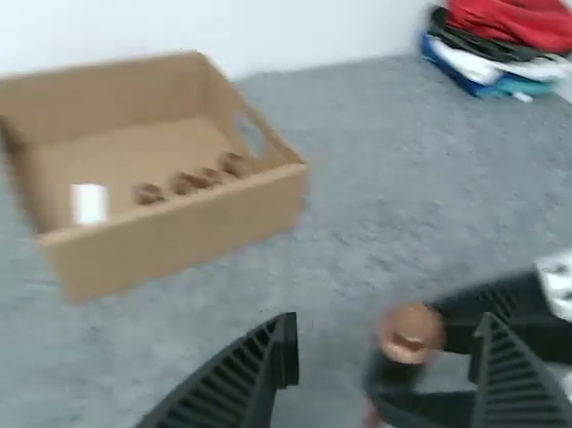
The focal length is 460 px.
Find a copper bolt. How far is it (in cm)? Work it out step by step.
Position in the image: (147, 194)
Edge pixels: (134, 193), (162, 193)
Span in the image = 162 - 134 = 28 px
Actual span ≈ 2.2 cm
Distance from the camera = focal length * actual span / span in the image = 460 * 2.2 / 28 = 36.1 cm
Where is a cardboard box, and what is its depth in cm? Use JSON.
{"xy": [117, 125], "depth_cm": 44.5}
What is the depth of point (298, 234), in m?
0.400
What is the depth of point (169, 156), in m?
0.435
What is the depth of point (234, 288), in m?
0.350
